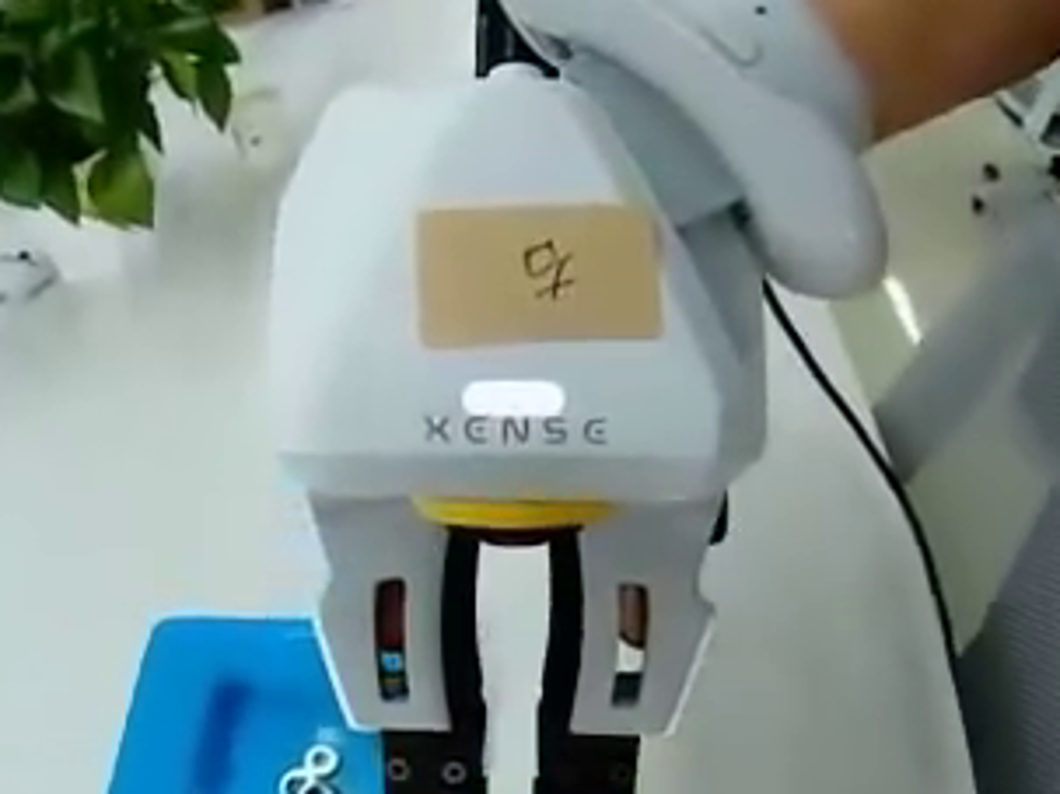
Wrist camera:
- With pixel columns counted from the left edge, is the potted green plant's column minus the centre column positive or negative?
- Negative
- If a spotlight crossed the photo starting at the left edge, would it light the potted green plant after or before lighting the centre?
- Before
